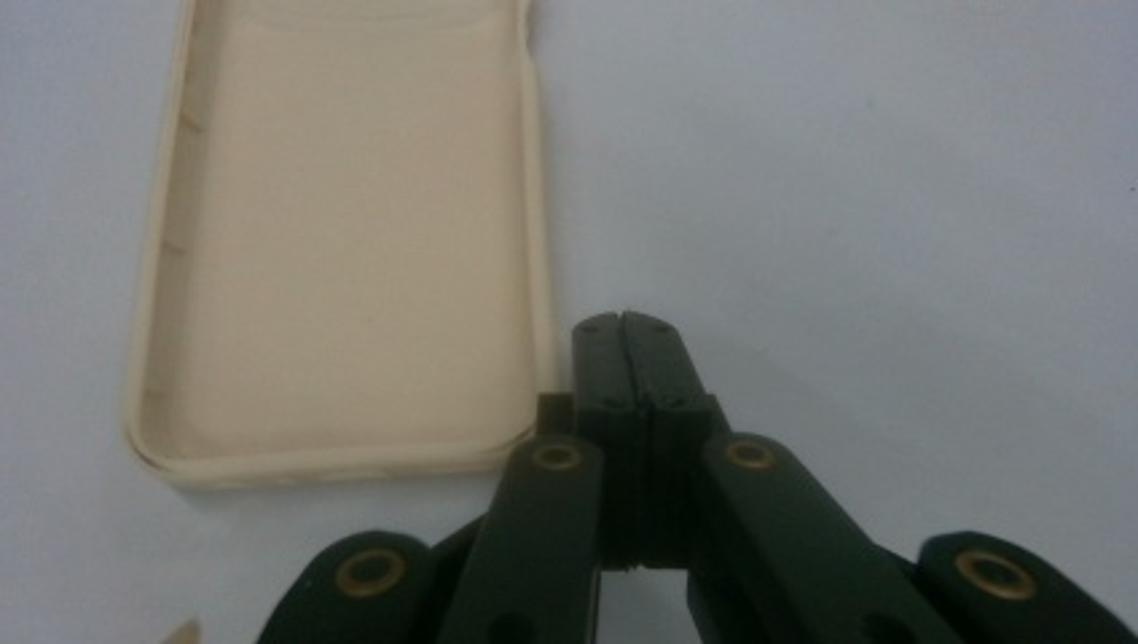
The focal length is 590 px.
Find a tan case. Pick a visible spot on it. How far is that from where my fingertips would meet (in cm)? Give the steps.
Where the fingertips would meet: at (614, 355), depth ≈ 11.2 cm
Tan case: at (344, 352), depth ≈ 12.2 cm
Ahead = object depth - fingertip depth = 12.2 - 11.2 = 1.0 cm
Right of the fingertips ≈ -5.6 cm
Down from the fingertips ≈ 0.0 cm
Distance = √(ahead² + right² + down²) = √(1.0² + (-5.6)² + 0.0²) = 5.7 cm
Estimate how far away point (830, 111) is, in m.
0.144
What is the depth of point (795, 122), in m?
0.143
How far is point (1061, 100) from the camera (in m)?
0.146
